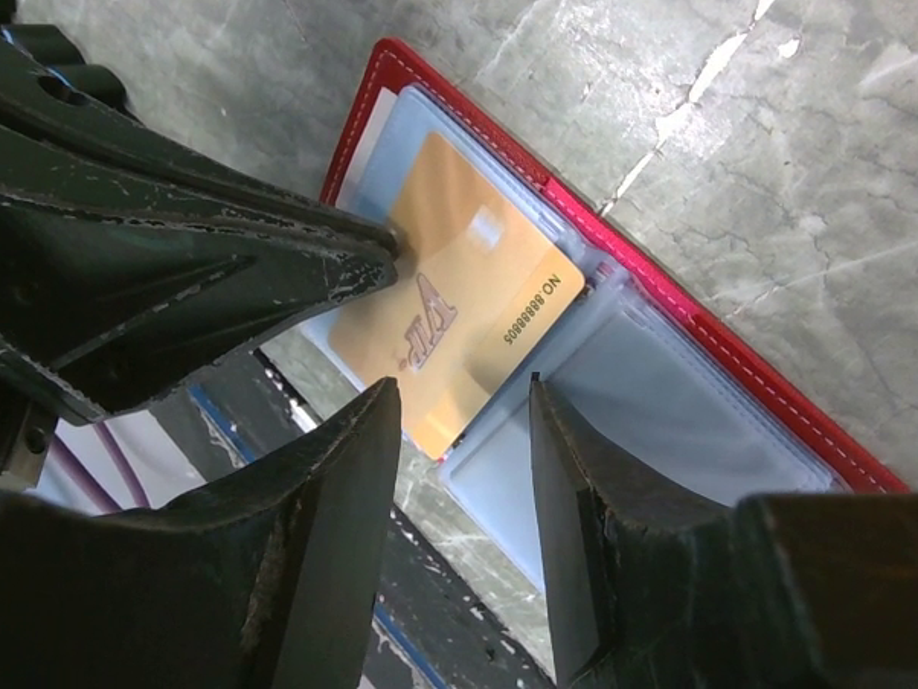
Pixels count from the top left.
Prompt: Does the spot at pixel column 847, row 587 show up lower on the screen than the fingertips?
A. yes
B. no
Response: A. yes

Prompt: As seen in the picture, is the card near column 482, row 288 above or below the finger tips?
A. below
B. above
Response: B. above

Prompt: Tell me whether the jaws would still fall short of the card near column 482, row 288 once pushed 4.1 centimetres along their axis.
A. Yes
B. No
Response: B. No

